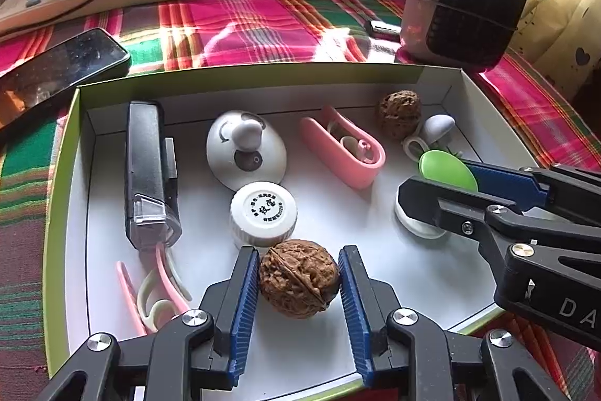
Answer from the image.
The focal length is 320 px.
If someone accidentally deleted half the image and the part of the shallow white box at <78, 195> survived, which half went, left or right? Right
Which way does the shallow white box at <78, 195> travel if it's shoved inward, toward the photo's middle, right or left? Right
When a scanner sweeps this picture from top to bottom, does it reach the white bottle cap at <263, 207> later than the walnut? No
